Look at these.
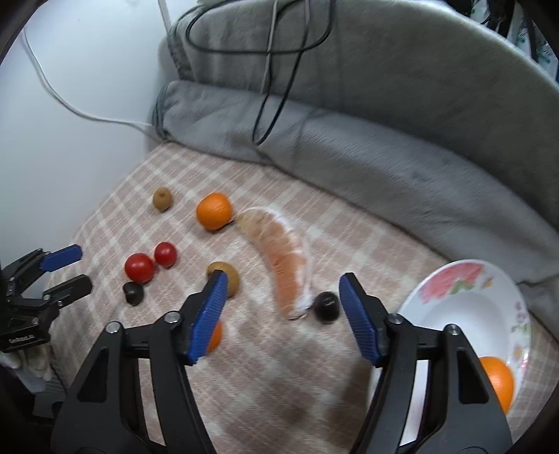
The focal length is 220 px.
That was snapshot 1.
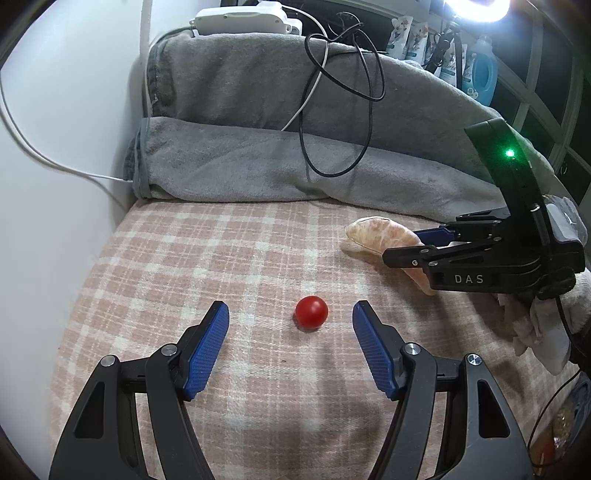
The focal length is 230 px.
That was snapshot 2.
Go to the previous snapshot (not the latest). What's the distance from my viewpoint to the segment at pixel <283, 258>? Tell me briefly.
Depth: 169 millimetres.
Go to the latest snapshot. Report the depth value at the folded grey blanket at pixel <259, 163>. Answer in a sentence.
It's roughly 252 millimetres from the lens.
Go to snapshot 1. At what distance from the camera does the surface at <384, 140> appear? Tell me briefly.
About 164 millimetres from the camera.
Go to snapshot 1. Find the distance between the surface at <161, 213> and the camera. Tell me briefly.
Roughly 239 millimetres.
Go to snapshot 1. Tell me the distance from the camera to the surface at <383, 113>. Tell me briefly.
170 millimetres, roughly.
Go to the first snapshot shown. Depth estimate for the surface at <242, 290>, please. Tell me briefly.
Estimated at 177 millimetres.
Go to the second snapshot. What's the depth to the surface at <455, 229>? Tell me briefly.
178 millimetres from the camera.
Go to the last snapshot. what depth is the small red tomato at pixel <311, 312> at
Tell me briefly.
Approximately 161 millimetres.
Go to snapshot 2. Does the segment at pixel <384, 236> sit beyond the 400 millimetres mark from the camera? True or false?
False
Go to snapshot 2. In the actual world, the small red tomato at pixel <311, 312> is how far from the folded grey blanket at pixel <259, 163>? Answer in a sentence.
I get 179 millimetres.
